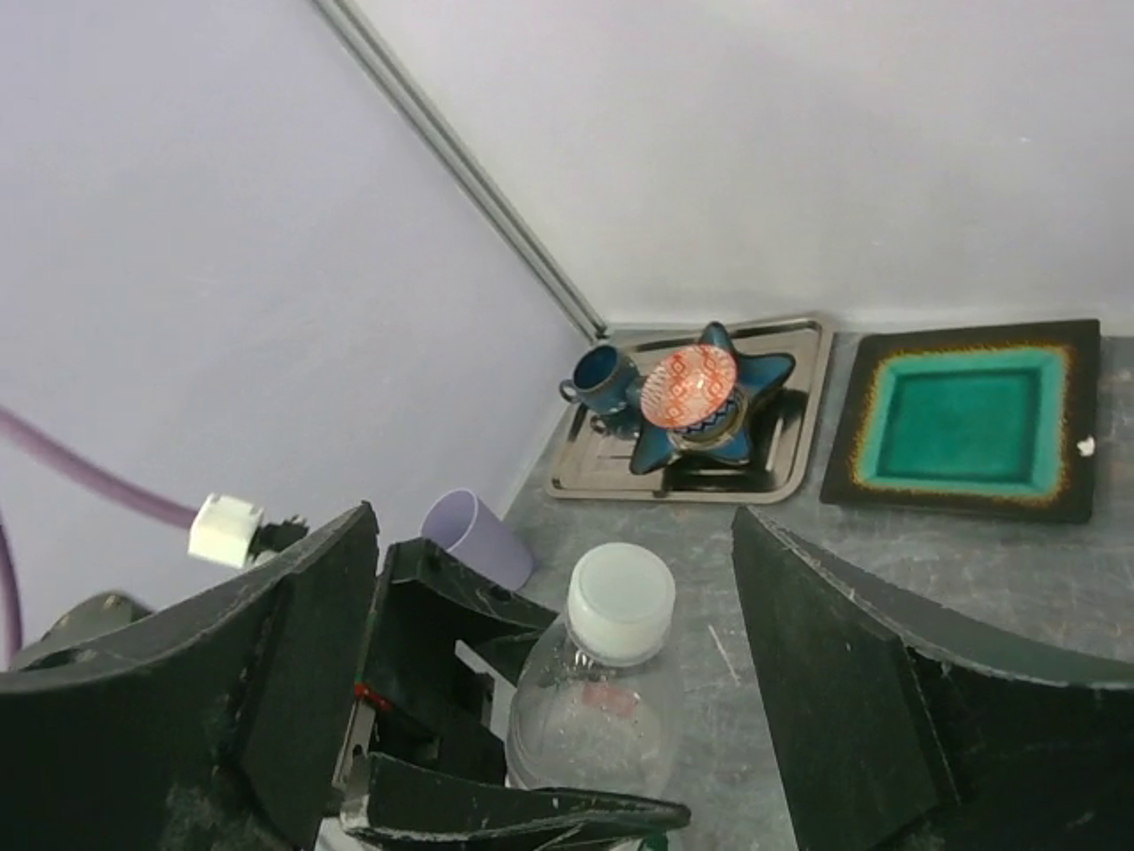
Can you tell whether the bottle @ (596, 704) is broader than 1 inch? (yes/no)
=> Yes
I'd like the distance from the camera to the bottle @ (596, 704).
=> 8.9 inches
